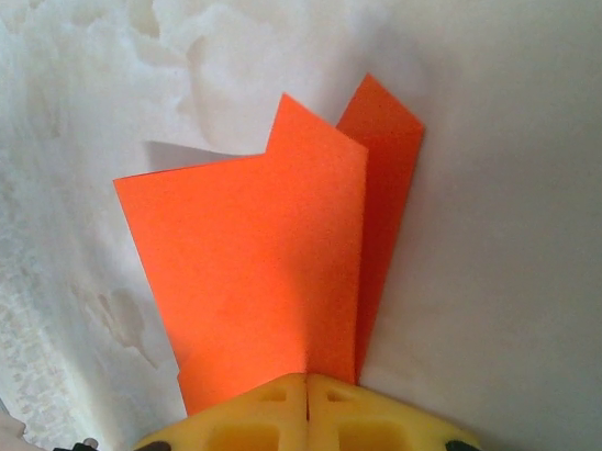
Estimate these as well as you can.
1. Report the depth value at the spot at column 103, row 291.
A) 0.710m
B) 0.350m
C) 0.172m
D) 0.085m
C
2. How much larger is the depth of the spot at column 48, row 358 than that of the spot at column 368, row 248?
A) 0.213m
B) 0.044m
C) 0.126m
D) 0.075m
A
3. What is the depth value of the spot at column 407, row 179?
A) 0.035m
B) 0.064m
B
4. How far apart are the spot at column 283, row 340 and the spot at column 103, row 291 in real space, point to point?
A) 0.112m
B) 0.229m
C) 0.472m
A
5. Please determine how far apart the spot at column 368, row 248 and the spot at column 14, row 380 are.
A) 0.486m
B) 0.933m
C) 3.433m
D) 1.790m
A
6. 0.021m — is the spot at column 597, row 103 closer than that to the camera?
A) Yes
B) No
B
